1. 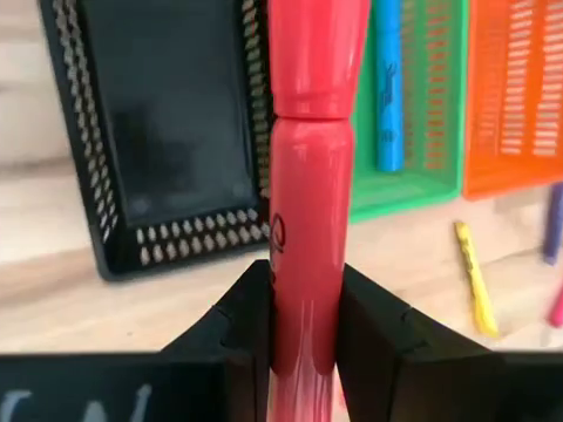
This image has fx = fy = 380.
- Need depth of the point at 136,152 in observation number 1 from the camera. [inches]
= 8.6
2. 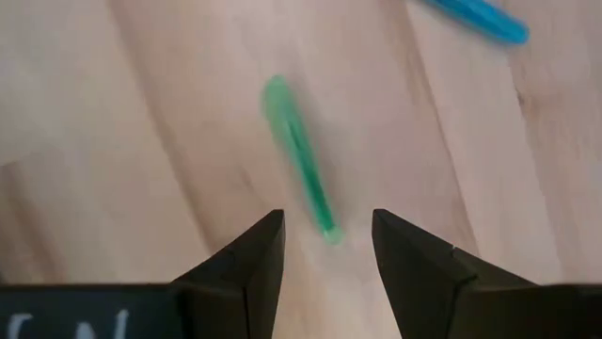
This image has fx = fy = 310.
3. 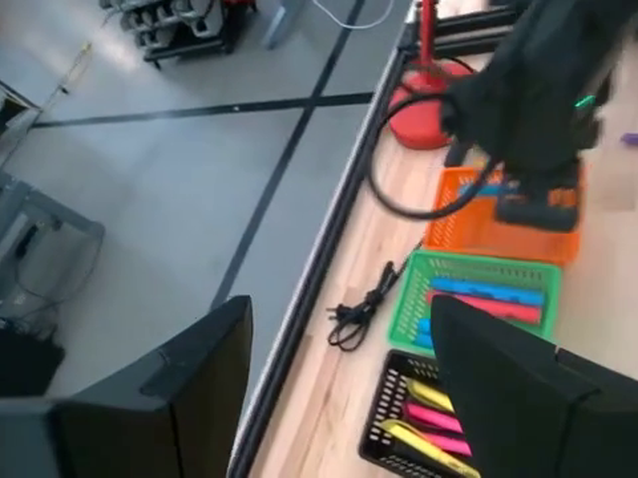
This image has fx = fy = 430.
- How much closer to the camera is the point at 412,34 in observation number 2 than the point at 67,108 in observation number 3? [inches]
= 148.8
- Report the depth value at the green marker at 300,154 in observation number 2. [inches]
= 6.2
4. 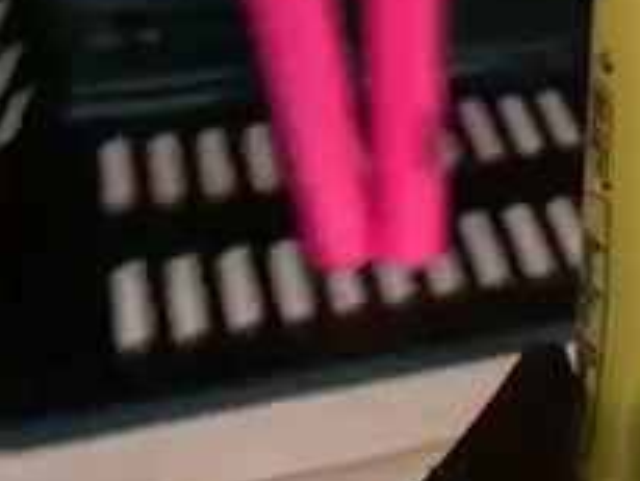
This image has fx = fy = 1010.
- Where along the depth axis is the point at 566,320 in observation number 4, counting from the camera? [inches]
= 5.5
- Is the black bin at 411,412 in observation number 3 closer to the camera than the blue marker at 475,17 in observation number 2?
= No
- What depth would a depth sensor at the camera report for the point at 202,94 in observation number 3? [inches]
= 112.4
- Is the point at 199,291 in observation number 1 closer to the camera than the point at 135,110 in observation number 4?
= No
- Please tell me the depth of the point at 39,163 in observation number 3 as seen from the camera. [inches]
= 143.3
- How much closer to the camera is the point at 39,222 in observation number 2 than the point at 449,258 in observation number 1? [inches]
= 7.8
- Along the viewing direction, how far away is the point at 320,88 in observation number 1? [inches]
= 2.8
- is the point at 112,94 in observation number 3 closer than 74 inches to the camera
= No
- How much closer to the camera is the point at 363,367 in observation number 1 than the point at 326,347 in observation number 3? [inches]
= 19.0
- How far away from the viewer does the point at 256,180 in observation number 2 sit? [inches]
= 6.2
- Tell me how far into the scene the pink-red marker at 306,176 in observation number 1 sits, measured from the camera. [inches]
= 2.9
